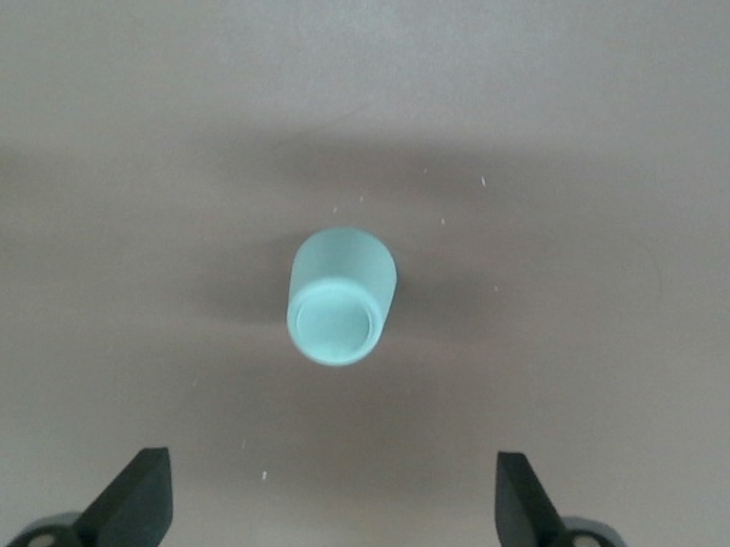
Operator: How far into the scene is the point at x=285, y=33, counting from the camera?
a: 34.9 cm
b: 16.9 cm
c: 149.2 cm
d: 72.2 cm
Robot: a: 34.9 cm
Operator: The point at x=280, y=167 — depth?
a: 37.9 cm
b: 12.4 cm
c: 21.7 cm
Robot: a: 37.9 cm
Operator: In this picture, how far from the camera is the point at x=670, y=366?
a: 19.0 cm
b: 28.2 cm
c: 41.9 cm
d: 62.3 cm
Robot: c: 41.9 cm
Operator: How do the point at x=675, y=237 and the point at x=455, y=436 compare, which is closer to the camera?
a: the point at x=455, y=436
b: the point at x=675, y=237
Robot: b: the point at x=675, y=237
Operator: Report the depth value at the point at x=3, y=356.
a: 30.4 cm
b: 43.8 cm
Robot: b: 43.8 cm
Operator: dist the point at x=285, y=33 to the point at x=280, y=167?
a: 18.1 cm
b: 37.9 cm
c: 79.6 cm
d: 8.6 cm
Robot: d: 8.6 cm
